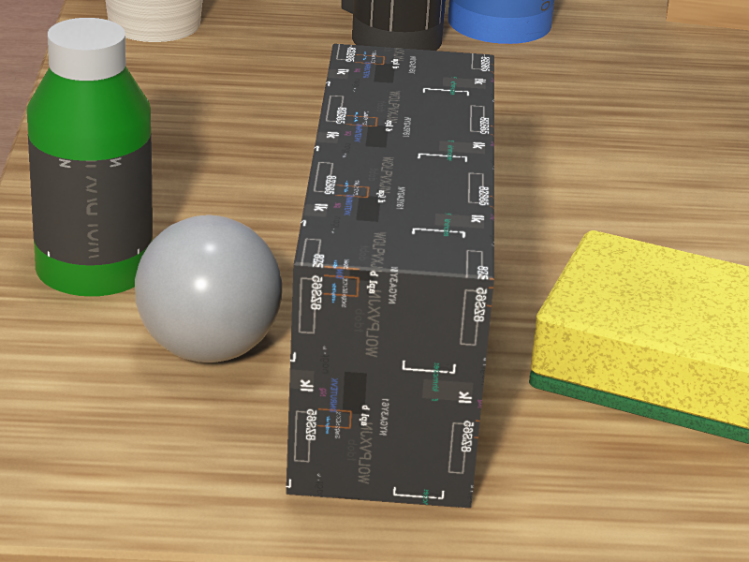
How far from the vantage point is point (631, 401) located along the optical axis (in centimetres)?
70.4

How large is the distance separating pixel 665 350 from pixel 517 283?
110mm

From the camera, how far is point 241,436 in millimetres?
682

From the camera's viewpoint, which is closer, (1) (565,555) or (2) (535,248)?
(1) (565,555)

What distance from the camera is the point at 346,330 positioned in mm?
616

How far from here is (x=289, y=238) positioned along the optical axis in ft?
2.64

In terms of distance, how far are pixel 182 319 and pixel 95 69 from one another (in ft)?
0.35

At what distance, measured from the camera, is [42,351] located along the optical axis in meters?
0.72

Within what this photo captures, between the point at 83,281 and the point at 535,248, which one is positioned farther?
the point at 535,248

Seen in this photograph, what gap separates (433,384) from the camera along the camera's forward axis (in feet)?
2.05

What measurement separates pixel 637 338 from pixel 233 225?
158mm

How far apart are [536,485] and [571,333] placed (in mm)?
64

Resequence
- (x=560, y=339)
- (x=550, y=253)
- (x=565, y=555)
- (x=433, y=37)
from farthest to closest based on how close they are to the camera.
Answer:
(x=433, y=37), (x=550, y=253), (x=560, y=339), (x=565, y=555)

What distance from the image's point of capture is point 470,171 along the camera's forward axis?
66.2cm

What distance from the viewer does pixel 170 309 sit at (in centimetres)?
69.0

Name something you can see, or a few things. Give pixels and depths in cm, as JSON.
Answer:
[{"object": "box", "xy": [394, 279], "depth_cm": 60.4}]

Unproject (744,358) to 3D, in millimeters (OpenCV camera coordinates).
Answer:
(137, 29, 683)

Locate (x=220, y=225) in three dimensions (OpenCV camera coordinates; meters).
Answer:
(-0.058, -0.021, 0.700)
